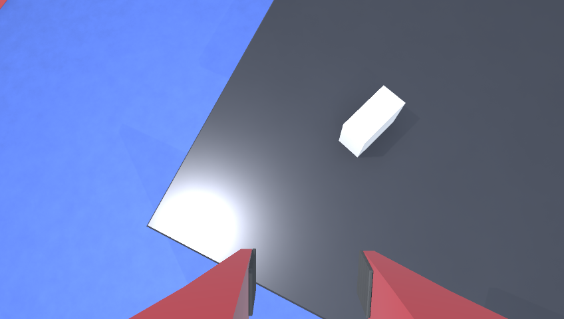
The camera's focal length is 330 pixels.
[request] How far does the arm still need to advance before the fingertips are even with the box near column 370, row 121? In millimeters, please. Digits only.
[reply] 231
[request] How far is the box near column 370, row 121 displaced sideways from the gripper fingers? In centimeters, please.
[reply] 8.2 right
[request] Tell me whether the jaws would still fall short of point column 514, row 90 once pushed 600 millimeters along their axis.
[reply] no
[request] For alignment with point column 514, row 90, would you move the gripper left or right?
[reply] right
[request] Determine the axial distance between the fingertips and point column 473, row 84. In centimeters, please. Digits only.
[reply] 29.8
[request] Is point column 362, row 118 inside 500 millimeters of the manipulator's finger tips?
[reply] yes
